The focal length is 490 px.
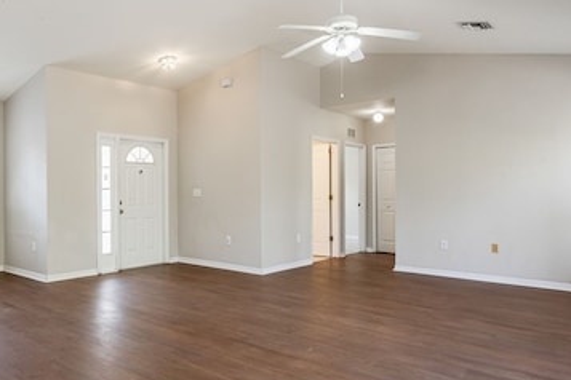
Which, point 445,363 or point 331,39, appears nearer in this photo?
point 445,363

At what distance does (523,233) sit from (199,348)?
4405 millimetres

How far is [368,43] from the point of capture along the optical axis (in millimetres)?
6550

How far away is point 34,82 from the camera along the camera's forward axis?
5.81m

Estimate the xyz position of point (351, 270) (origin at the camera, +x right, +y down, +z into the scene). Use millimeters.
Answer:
(868, 1138, 7063)

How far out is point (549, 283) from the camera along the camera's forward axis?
6122 mm

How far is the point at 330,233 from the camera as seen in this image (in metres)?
8.40

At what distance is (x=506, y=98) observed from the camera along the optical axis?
6.34m

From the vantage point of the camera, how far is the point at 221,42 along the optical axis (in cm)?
603

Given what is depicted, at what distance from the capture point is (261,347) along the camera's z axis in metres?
3.57

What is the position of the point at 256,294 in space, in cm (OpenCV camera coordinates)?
(-34, 115, 533)

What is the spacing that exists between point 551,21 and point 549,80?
1483mm

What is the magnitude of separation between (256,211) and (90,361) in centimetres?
366

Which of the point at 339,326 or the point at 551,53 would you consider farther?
the point at 551,53

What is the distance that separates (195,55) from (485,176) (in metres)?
3.91

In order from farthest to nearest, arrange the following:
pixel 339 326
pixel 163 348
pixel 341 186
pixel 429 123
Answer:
pixel 341 186 > pixel 429 123 > pixel 339 326 > pixel 163 348

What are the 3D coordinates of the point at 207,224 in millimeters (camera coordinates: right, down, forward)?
(-1184, 511, 7108)

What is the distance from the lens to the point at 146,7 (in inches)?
185

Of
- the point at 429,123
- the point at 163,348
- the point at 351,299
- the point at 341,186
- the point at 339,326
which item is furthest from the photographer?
the point at 341,186

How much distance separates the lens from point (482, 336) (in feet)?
13.5

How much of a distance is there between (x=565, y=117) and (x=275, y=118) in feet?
10.8

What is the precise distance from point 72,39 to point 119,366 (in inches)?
144
